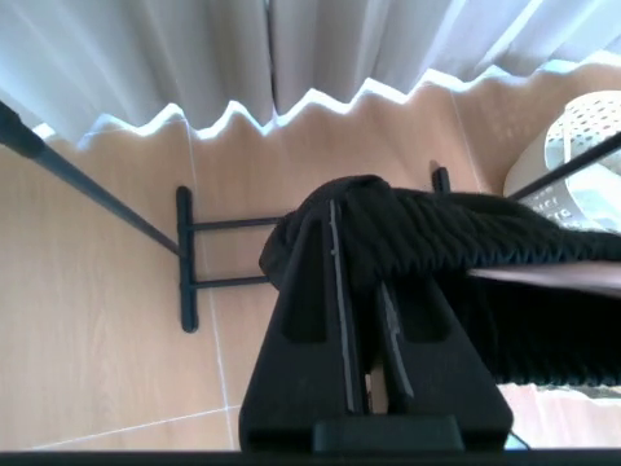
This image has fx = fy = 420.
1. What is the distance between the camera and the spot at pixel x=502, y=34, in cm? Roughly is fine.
116
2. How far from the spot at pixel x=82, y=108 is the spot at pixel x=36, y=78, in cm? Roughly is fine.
16
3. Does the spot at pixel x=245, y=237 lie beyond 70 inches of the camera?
nope
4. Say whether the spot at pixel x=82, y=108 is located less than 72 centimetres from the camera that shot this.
nope
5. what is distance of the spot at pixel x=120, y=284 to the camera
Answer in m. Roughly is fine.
1.24
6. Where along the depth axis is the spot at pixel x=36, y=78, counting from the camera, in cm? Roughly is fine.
110
